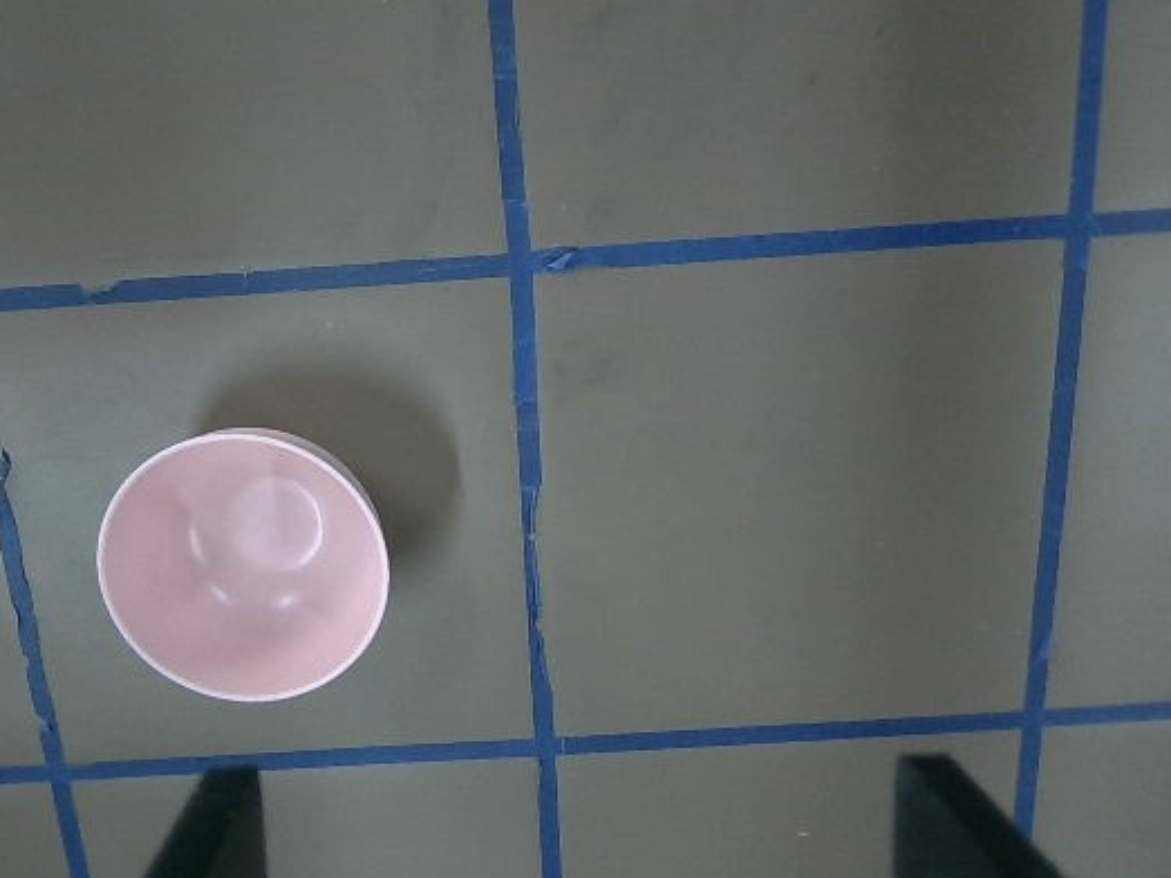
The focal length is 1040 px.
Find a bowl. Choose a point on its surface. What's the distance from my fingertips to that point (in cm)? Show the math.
Where the fingertips would meet: pixel (572, 785), depth ≈ 16.0 cm
Bowl: pixel (245, 565), depth ≈ 48.1 cm
Ahead = object depth - fingertip depth = 48.1 - 16.0 = 32.1 cm
Right of the fingertips ≈ -12.7 cm
Down from the fingertips ≈ 1.4 cm
Distance = √(ahead² + right² + down²) = √(32.1² + (-12.7)² + 1.4²) = 34.5 cm
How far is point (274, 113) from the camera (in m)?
0.43
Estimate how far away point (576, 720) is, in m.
0.51
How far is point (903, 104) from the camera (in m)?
0.42
